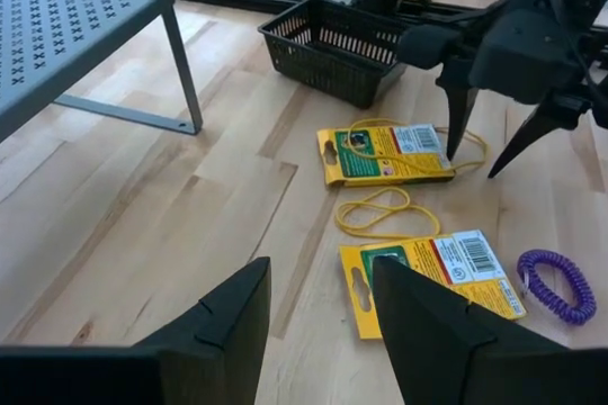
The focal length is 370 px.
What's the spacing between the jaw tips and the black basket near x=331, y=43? 0.420 meters.
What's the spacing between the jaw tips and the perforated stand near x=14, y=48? 0.230 meters.
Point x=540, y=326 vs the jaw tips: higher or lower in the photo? Lower.
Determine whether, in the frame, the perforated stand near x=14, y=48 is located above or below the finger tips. Above.
